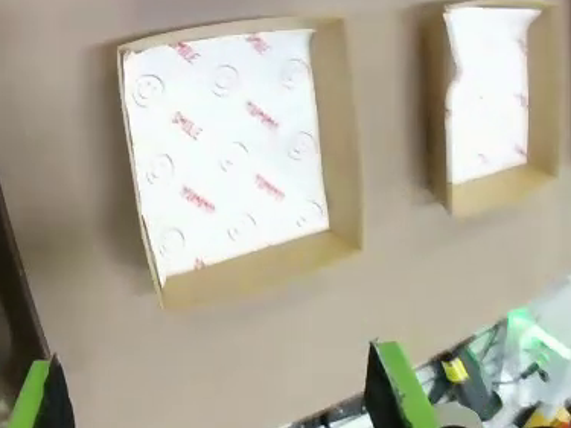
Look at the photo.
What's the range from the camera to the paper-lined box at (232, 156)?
32.0 centimetres
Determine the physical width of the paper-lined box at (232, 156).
13.5 centimetres
